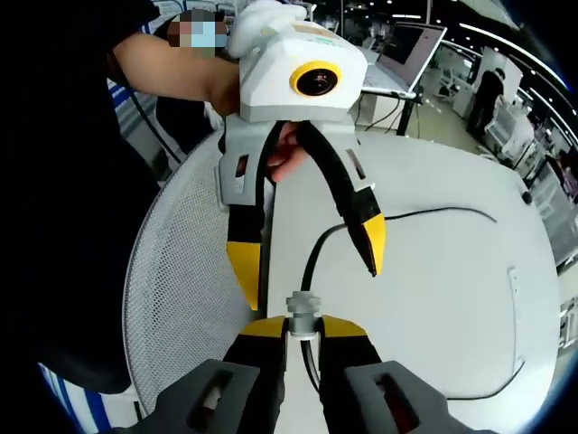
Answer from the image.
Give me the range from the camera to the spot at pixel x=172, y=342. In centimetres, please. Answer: 14.7cm.
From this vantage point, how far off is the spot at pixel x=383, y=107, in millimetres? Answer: Estimated at 1532mm.
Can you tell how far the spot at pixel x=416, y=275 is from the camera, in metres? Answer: Roughly 0.272m.
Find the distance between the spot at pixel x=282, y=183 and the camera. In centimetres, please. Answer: Roughly 38.4cm.
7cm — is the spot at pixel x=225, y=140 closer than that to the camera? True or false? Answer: false
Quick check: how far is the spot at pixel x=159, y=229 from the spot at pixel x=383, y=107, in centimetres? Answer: Straight line: 207.8cm.
